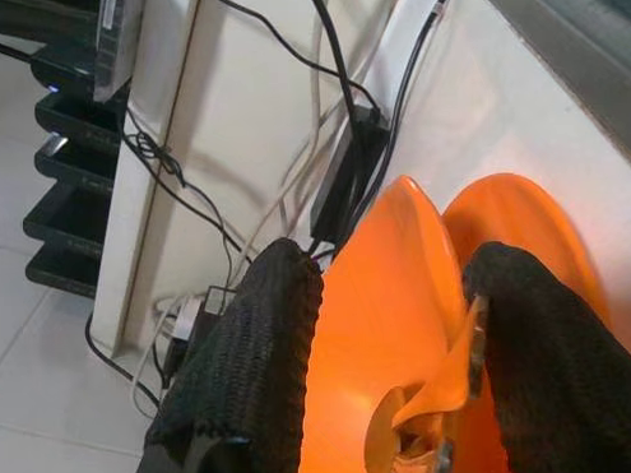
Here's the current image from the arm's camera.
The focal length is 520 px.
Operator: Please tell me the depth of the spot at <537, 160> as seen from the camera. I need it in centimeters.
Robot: Approximately 22.1 centimeters
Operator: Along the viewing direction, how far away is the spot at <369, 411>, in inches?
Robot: Approximately 10.0 inches
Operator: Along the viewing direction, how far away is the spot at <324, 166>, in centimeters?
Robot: Approximately 53.9 centimeters
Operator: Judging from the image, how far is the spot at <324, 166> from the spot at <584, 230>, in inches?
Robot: Approximately 14.9 inches
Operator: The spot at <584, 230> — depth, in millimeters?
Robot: Approximately 175 millimeters
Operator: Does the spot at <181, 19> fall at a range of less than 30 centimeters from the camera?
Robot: Nope
